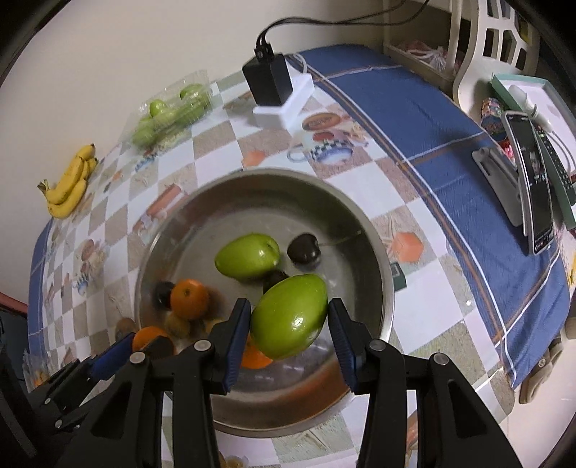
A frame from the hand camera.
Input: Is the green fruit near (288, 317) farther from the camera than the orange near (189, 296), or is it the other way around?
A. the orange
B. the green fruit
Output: A
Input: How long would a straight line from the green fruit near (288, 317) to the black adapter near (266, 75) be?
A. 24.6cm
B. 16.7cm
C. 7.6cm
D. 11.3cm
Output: A
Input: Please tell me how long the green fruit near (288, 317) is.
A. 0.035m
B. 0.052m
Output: B
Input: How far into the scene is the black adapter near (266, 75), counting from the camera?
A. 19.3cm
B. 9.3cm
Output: A
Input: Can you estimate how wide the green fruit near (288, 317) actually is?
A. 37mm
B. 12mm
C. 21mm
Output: A
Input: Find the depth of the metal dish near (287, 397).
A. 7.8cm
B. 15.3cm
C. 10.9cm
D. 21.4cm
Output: B
